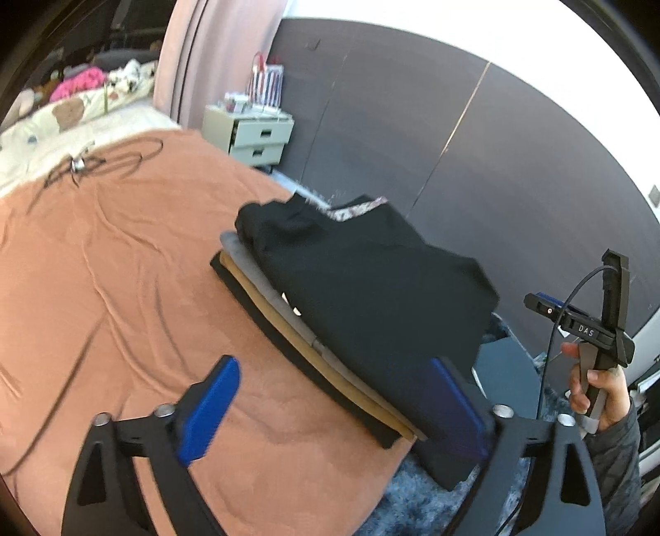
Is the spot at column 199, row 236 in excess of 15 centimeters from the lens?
yes

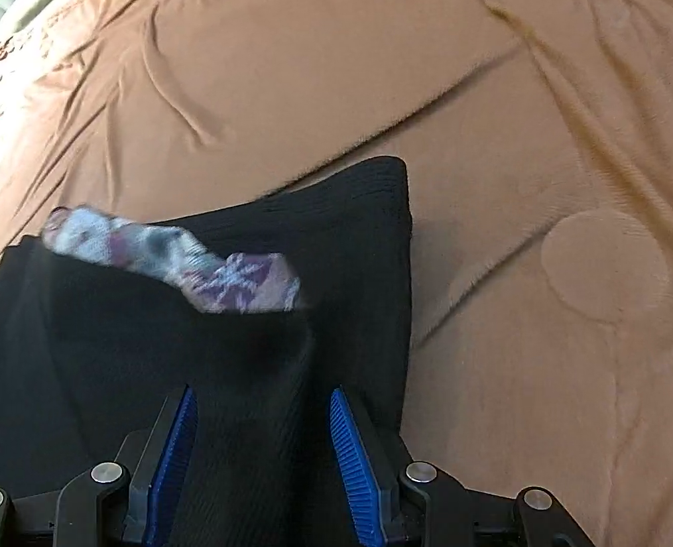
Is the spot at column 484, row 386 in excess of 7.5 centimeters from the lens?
yes

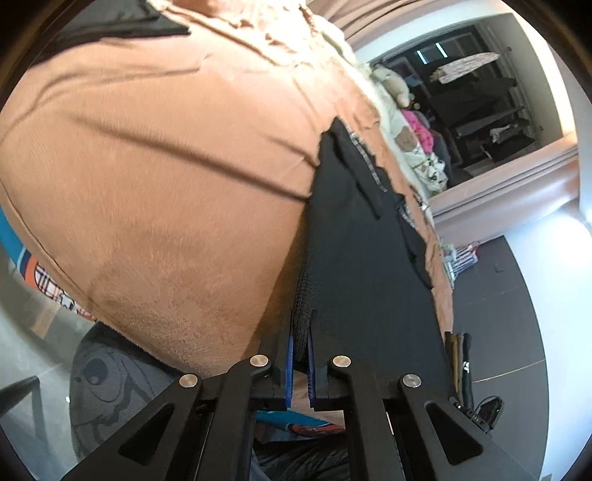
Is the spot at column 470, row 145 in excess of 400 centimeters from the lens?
no

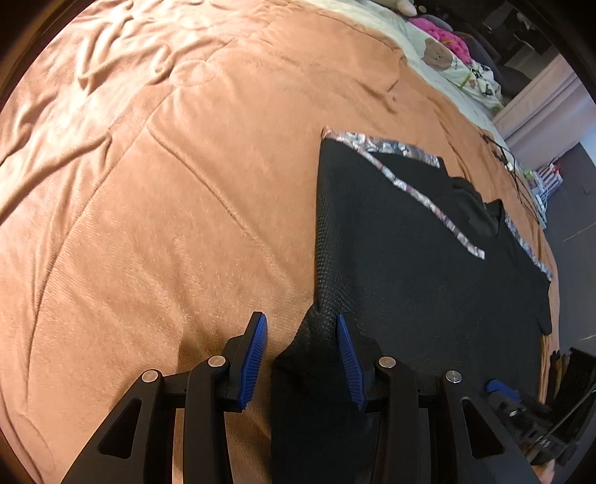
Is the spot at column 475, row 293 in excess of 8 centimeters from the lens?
yes

